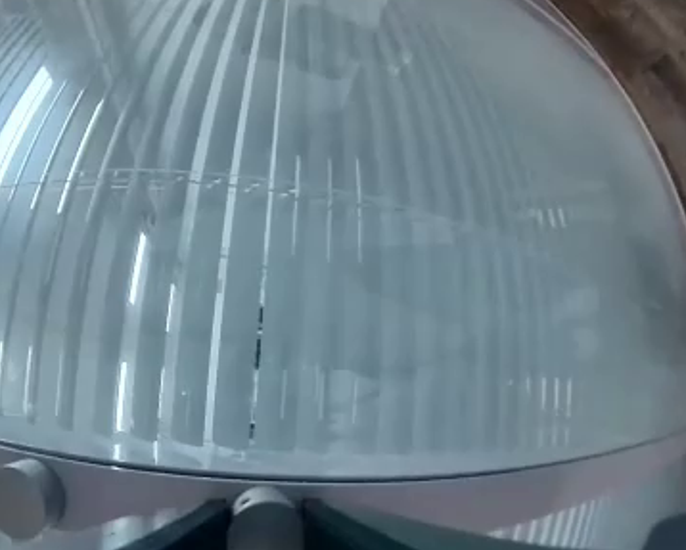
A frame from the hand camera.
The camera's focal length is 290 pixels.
Prompt: camera to the point at <96, 284> distance pls
(in mm)
Response: approx. 99 millimetres

Prompt: Find the distance between the small round knob at pixel <261, 527> and the camera. (in mm)
Response: approx. 78 millimetres

Prompt: I'd like the distance from the camera to the point at <96, 313>. (in mm)
Response: approx. 95 millimetres

Prompt: Find the depth of the point at <324, 539>. (in mm)
Response: approx. 66 millimetres

Prompt: Find the distance between the point at <342, 437> and the camera. (in mm)
Response: approx. 112 millimetres

Prompt: Determine the distance from the point at <137, 527> to the point at <342, 437>. (in mm)
Response: approx. 93 millimetres

